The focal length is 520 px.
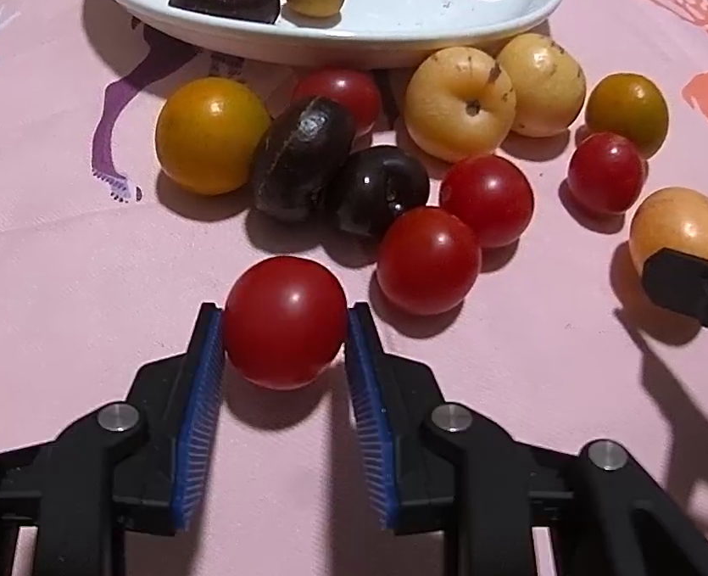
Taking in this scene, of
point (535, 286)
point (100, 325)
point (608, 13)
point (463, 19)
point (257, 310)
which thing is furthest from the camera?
point (608, 13)

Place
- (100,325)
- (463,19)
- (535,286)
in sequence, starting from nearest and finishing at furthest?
(100,325) → (535,286) → (463,19)

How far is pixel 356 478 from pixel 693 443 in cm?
11.0

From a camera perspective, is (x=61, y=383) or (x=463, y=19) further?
(x=463, y=19)

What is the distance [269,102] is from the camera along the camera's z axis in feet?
0.621

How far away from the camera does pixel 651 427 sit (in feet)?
0.466

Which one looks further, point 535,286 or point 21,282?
point 535,286

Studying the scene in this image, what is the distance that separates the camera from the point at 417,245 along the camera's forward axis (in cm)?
13.8

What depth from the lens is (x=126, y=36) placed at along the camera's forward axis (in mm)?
204

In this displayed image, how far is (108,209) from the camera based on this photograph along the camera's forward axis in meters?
0.158

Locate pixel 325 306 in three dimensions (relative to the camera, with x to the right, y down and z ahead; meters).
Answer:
(-0.006, 0.004, 0.115)

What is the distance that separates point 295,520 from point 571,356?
9.3cm

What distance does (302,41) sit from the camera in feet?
0.516

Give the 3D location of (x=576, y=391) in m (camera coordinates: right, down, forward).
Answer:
(0.067, 0.033, 0.147)

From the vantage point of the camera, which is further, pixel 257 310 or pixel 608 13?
pixel 608 13

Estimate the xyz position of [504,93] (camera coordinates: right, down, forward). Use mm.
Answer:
(52, -63, 163)

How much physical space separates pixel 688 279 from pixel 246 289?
0.406 ft

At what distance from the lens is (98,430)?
73mm

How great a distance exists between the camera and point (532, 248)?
0.171 m

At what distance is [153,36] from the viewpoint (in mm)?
205

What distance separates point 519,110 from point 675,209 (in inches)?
2.74

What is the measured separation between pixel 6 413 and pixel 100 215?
7.3cm
